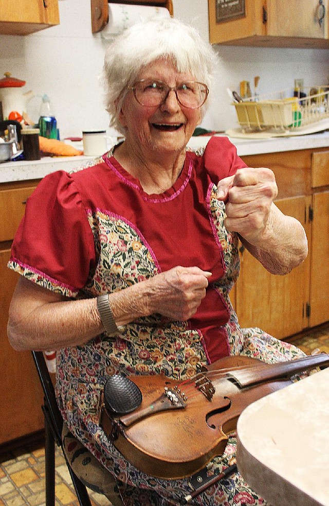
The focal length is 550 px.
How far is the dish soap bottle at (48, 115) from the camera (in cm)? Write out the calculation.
Opposite edges: (44, 94), (51, 139)
Actual size: about 19.3 cm
Apparent size = sqrt((51 - 44)^2 + (139 - 94)^2) = 46 px
Depth = focal length * actual size / apparent size = 550 * 19.3 / 46 = 230.8 cm
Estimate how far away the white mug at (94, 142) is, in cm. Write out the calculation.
Opposite edges: (95, 131), (95, 157)
Actual size: about 10.3 cm
Apparent size = 157 - 131 = 26 px
Depth = focal length * actual size / apparent size = 550 * 10.3 / 26 = 217.9 cm
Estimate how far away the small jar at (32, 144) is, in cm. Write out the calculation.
Opposite edges: (29, 129), (31, 160)
Actual size: about 11.5 cm
Apparent size = sqrt((31 - 29)^2 + (160 - 129)^2) = 31 px
Depth = focal length * actual size / apparent size = 550 * 11.5 / 31 = 204.0 cm
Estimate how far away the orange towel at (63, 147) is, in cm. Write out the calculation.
Opposite edges: (39, 144), (82, 154)
Actual size: about 17.6 cm
Apparent size = sqrt((82 - 39)^2 + (154 - 144)^2) = 44 px
Depth = focal length * actual size / apparent size = 550 * 17.6 / 44 = 220.0 cm
